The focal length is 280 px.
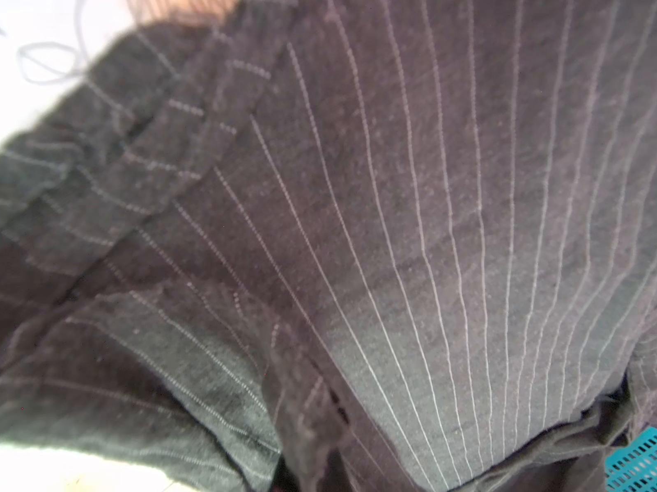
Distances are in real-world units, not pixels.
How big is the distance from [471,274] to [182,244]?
0.11 m

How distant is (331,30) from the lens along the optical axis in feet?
0.21

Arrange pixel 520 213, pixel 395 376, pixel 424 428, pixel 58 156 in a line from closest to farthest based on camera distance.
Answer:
pixel 58 156
pixel 520 213
pixel 395 376
pixel 424 428

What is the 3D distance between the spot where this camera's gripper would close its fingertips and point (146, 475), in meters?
0.07

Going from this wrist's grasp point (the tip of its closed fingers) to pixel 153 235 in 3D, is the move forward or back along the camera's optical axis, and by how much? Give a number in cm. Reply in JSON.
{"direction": "back", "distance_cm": 2.4}

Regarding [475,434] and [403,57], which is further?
[475,434]

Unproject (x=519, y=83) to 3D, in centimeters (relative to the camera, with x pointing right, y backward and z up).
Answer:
(5.6, -8.7, 4.4)

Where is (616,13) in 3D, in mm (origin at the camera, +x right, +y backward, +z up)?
(82, -88, 62)

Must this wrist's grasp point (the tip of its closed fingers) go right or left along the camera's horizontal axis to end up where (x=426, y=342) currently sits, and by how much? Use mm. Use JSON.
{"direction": "right", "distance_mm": 51}

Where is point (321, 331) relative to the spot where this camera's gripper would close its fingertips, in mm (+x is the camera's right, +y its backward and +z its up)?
(4, -12, 25)

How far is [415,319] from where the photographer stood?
0.383 ft

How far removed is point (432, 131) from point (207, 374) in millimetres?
100

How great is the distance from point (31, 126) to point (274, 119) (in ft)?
0.16

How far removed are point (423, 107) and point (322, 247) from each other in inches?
1.82

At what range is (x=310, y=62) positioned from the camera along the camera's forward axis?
0.211 feet

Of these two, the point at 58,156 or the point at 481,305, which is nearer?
the point at 58,156

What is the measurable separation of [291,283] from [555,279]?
4.93 inches

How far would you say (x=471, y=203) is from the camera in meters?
0.10

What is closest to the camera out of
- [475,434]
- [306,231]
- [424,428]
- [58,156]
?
[58,156]

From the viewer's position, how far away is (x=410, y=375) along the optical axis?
0.13 metres

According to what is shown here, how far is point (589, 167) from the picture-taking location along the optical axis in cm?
11.0

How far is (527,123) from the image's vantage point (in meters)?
0.09

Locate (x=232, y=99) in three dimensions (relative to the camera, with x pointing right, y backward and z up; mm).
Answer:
(-22, -62, 30)

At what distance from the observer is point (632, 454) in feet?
1.59

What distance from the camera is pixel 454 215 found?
9.9cm

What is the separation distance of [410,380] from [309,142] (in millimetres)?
117

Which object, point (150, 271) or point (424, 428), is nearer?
point (150, 271)
